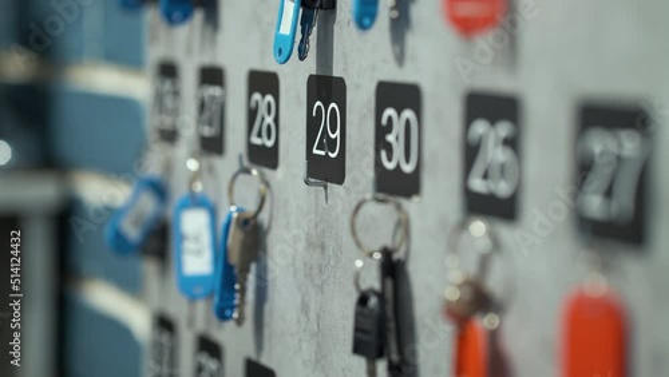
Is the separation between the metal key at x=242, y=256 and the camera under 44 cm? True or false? False
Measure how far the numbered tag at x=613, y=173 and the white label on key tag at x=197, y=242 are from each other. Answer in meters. 0.303 m
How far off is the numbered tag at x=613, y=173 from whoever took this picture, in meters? 0.656 m
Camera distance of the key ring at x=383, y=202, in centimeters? 76.6 cm
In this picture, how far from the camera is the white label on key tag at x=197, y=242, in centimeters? 90.9 cm
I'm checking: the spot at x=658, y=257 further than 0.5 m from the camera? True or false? True
